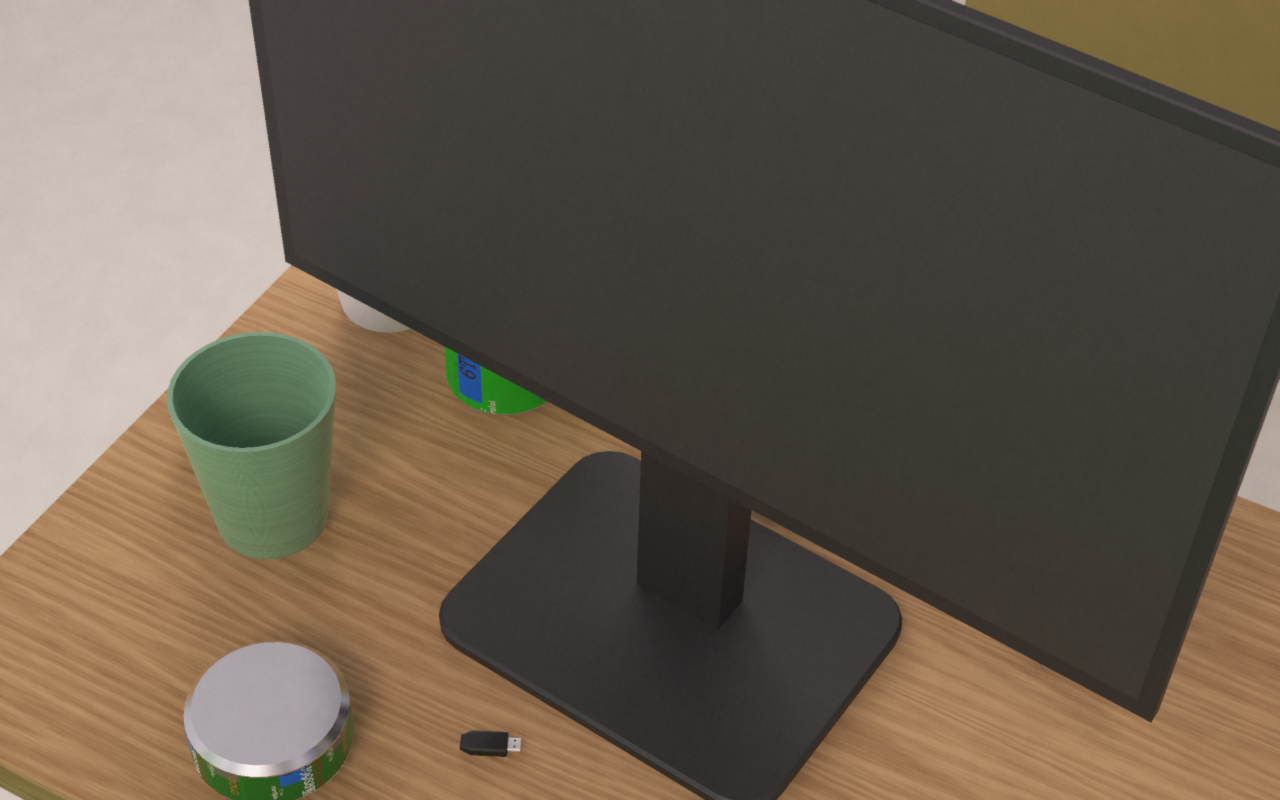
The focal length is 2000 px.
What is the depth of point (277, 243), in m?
2.623
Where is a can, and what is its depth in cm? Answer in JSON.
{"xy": [269, 722], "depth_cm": 102.4}
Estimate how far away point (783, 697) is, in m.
1.072
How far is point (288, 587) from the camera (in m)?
1.128
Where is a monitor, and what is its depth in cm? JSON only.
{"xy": [800, 335], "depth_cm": 89.9}
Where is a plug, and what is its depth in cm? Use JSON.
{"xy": [489, 743], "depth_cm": 105.2}
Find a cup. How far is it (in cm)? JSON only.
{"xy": [258, 411], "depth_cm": 115.0}
